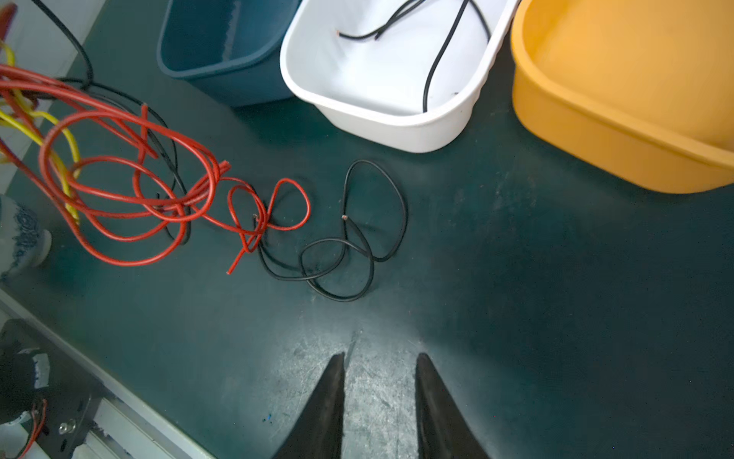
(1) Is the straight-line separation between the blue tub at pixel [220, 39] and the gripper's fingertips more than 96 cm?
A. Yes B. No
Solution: B.
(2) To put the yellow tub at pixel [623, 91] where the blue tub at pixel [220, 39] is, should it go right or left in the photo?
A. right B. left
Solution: B.
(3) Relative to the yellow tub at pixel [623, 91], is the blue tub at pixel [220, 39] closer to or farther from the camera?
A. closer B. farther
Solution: B.
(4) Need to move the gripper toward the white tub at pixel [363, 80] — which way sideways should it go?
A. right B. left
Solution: B.
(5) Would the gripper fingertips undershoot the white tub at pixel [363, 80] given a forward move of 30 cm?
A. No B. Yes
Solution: A.
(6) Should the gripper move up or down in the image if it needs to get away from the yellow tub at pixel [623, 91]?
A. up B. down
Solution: B.
